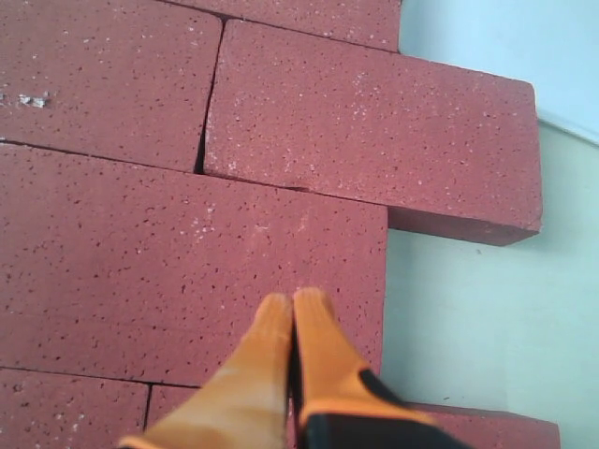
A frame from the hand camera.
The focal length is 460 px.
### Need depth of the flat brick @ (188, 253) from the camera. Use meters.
The range from the camera to the flat brick @ (188, 253) is 0.269m.

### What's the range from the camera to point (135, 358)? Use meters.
Relative to the camera, point (135, 358) sits at a depth of 0.248m.

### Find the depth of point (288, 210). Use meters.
The distance between the lens and point (288, 210) is 0.288m.

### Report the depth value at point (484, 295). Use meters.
In camera coordinates, point (484, 295) has a depth of 0.352m.

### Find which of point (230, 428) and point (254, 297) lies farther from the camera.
Comparing point (230, 428) with point (254, 297), the object at greater depth is point (254, 297).

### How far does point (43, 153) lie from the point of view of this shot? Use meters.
The scene depth at point (43, 153) is 0.271m.

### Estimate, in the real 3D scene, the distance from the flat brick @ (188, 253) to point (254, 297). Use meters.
Between the flat brick @ (188, 253) and point (254, 297), the distance is 0.046m.

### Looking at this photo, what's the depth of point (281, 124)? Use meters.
The camera sees point (281, 124) at a depth of 0.304m.

